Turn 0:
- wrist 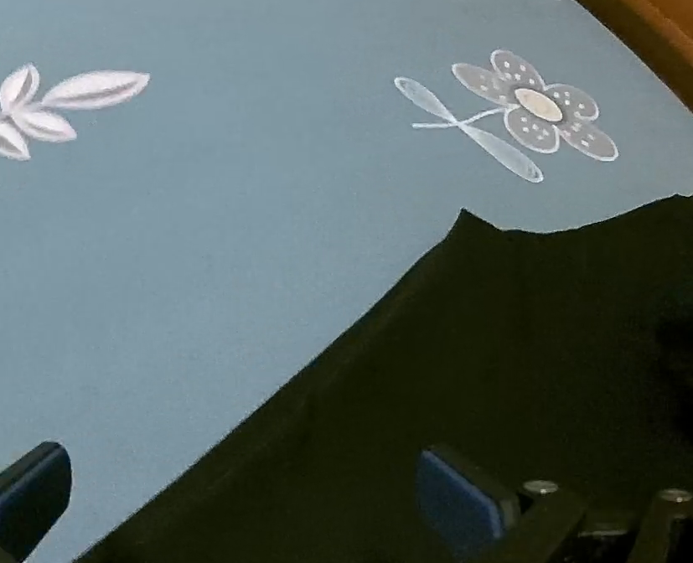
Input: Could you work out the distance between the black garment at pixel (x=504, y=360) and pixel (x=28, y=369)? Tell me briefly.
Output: The black garment at pixel (x=504, y=360) and pixel (x=28, y=369) sit about 23.0 centimeters from each other.
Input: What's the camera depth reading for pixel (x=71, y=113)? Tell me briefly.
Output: Pixel (x=71, y=113) appears at a camera distance of 32.6 centimeters.
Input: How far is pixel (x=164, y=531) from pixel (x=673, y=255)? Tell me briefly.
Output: A string stretched from pixel (x=164, y=531) to pixel (x=673, y=255) would measure 39.0 centimeters.
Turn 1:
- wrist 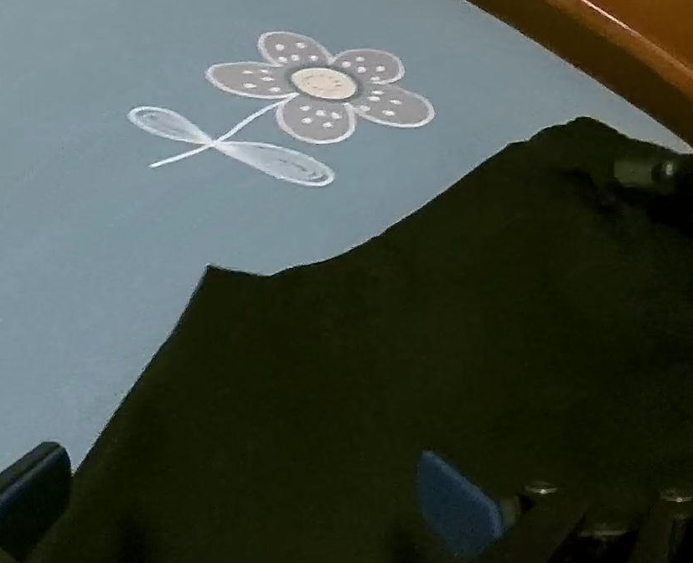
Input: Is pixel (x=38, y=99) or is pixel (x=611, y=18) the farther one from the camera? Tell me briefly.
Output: Between pixel (x=611, y=18) and pixel (x=38, y=99), the one that lies farther from the camera is pixel (x=611, y=18).
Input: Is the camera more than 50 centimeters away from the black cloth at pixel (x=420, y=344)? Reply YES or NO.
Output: NO.
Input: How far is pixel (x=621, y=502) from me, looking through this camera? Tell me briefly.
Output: The distance between the lens and pixel (x=621, y=502) is 26.7 centimeters.
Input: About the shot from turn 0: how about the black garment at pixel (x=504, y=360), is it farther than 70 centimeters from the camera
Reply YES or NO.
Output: NO.
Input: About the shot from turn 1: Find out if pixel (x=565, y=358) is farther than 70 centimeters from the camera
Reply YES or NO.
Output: NO.
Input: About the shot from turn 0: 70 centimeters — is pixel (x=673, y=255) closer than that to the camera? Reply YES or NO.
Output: YES.
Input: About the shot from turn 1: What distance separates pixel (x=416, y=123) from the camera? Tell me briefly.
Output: The depth of pixel (x=416, y=123) is 44.7 centimeters.
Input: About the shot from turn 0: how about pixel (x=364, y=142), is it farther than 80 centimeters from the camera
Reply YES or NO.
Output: NO.
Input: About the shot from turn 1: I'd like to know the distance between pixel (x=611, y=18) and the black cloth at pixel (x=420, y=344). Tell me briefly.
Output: The distance of pixel (x=611, y=18) from the black cloth at pixel (x=420, y=344) is about 49.1 centimeters.
